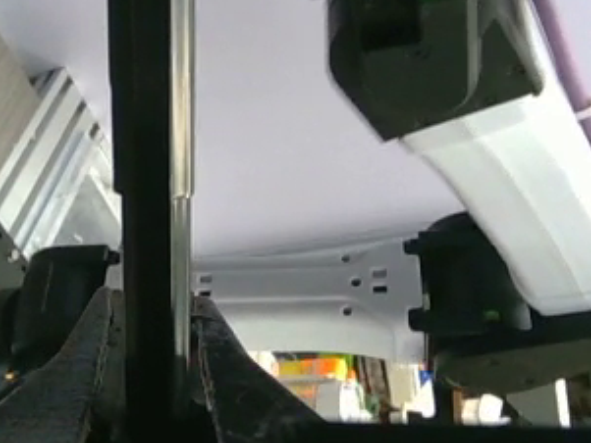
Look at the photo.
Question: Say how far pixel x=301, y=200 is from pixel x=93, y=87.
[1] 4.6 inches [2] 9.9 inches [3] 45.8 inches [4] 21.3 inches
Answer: [2] 9.9 inches

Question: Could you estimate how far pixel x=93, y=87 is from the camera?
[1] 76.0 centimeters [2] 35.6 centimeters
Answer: [1] 76.0 centimeters

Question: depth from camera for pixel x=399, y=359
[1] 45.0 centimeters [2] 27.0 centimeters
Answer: [1] 45.0 centimeters

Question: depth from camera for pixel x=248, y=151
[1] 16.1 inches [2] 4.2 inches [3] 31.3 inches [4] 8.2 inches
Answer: [3] 31.3 inches

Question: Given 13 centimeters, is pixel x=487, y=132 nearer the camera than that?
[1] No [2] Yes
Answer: [1] No

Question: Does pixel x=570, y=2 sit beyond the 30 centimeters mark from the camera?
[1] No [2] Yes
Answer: [2] Yes

